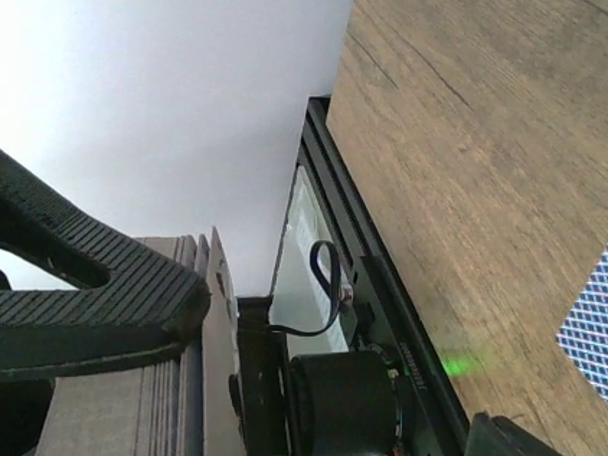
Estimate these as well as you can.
[request] Along the viewing direction, how far away is the spot at column 0, row 184, in centimeters?
[reply] roughly 10.7 centimeters
[request] Report the depth value at the spot at column 55, row 22. [centimeters]
[reply] roughly 44.8 centimeters
[request] need distance the spot at column 20, row 230 to the spot at column 0, row 184
[centimeters]
[reply] roughly 1.0 centimeters
[request] Which one is closer up, the spot at column 20, row 230 or the spot at column 506, row 373?
[reply] the spot at column 20, row 230
[request] how far away is the spot at column 350, row 426 from the spot at column 506, row 373
[centimeters]
[reply] roughly 9.7 centimeters
[request] Depth check: which is nearer the camera, the spot at column 332, row 128 or the spot at column 350, row 426?
[reply] the spot at column 350, row 426
[request] the camera and the spot at column 572, row 276 less than 43 centimeters apart?
[reply] yep
